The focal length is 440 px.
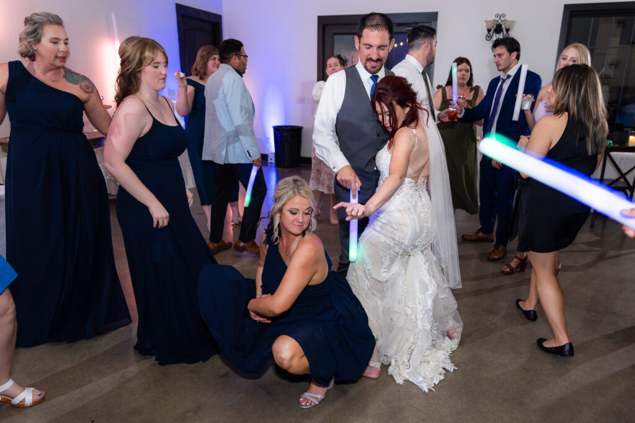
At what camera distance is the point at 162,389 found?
2150mm

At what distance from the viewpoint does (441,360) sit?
2312mm

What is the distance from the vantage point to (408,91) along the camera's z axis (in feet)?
7.00

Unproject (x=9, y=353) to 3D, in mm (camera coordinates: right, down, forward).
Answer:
(-1347, 621, 1932)

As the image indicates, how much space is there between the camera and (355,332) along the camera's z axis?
2.02 meters

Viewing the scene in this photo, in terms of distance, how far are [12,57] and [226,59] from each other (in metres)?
2.59

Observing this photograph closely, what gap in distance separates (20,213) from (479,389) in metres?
2.51

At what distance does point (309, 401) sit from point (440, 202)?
4.21 feet

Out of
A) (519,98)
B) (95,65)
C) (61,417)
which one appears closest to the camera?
(61,417)

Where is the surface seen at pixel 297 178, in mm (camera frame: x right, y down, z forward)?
(-91, -152, 2004)

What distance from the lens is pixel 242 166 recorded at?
12.0 feet

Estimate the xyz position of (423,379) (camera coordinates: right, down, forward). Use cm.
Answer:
(52, 83, 218)

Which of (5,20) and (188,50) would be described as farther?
(188,50)

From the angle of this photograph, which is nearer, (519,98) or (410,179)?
(410,179)

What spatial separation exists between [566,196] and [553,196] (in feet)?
0.19

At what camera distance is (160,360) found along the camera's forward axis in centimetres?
232

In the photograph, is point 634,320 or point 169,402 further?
point 634,320

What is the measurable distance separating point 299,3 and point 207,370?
658cm

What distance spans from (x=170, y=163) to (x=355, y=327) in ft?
4.00

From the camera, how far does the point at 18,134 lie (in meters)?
2.29

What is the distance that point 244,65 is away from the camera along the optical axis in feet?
11.8

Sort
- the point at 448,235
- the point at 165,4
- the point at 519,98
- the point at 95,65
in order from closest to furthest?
the point at 448,235, the point at 519,98, the point at 95,65, the point at 165,4

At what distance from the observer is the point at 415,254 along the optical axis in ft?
7.45
